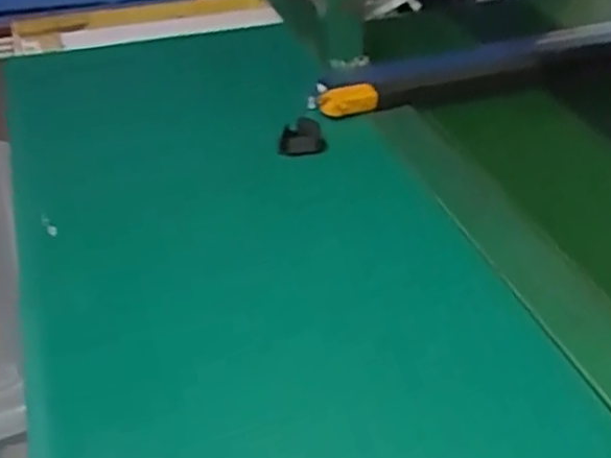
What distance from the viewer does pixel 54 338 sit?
1.252m

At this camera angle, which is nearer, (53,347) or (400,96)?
(400,96)

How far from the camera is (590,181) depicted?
0.780 metres

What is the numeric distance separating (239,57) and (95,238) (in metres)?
0.427

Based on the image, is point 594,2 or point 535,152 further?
point 594,2

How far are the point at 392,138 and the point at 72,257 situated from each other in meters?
0.696

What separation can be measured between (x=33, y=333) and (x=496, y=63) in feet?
3.225

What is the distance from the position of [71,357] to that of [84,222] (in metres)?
0.310

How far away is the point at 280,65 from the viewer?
912mm

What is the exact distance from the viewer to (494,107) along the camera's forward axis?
2.216 feet

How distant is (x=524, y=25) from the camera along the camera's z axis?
0.935m

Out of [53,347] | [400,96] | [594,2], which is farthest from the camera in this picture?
[53,347]

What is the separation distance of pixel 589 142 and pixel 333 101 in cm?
32.8

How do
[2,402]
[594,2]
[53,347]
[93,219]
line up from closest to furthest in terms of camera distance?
1. [2,402]
2. [594,2]
3. [93,219]
4. [53,347]

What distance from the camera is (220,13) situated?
0.785 meters

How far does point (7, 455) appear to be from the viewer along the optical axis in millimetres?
934

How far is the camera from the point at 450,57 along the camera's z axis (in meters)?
0.648

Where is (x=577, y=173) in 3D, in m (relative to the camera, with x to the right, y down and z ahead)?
(0.313, -0.064, 0.768)

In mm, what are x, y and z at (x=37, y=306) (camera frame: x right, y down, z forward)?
(-492, 142, 1230)

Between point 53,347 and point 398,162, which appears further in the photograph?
point 53,347

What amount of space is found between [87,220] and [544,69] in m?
0.748

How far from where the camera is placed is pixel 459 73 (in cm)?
64.3

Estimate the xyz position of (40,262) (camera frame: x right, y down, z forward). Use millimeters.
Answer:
(-466, 59, 1179)
